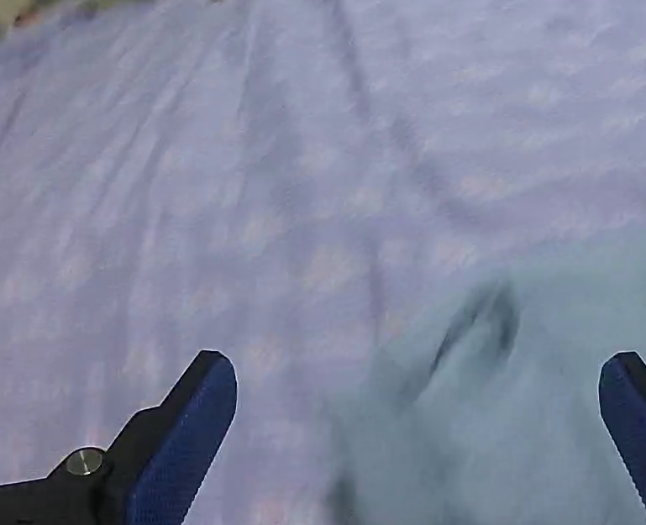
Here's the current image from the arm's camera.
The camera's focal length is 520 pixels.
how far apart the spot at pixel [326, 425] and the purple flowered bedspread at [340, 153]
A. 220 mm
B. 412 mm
A
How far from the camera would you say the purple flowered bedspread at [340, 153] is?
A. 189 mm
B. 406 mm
B
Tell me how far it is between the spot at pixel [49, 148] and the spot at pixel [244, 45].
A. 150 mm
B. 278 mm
B
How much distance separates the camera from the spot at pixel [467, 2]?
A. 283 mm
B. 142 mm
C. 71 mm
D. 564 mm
D
